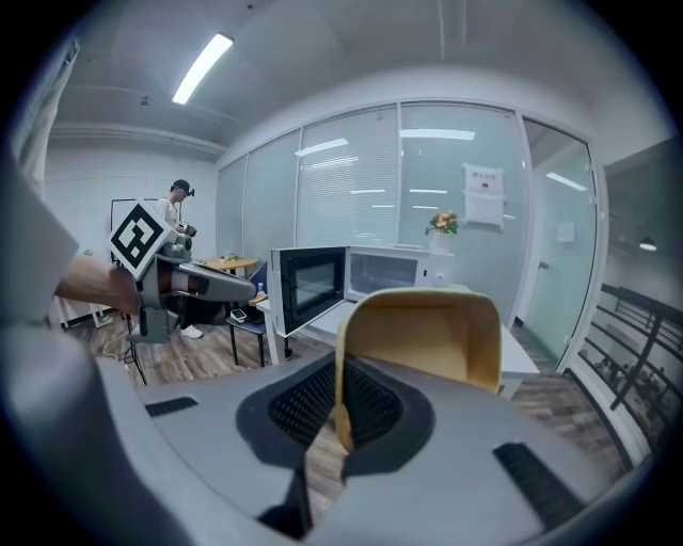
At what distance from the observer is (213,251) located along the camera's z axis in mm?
2629

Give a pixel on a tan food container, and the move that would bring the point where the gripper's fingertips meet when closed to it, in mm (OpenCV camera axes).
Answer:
[422,333], offset (85, 5, 36)

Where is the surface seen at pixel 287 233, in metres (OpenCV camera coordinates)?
(-0.636, -0.471, 1.781)

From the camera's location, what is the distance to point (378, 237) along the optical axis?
1360mm

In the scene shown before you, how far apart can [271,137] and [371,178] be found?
5.345ft

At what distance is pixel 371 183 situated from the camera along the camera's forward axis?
129.9 centimetres

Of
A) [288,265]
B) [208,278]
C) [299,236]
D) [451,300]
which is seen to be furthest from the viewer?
[299,236]

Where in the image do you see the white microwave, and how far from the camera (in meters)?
(368, 274), 0.695 meters

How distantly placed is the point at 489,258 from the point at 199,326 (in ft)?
9.923

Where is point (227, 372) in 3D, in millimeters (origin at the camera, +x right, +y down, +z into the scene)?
(-912, 791, 999)

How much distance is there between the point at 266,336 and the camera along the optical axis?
1.536 metres

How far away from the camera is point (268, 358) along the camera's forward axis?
4.047 feet

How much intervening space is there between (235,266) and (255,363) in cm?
109.7

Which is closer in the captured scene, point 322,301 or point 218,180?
point 322,301

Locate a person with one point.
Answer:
(173, 221)

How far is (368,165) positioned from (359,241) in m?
0.704

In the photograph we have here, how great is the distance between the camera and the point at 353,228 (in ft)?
4.737

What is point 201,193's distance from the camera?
2.237 m

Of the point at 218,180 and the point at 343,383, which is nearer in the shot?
the point at 343,383

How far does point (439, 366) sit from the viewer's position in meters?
0.139
